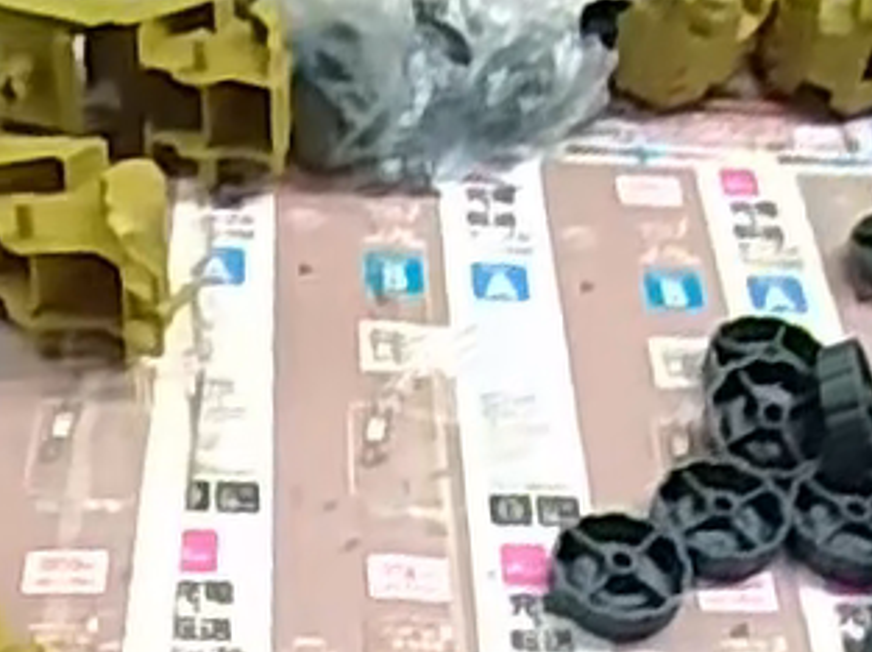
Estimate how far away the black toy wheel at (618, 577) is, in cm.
50.8
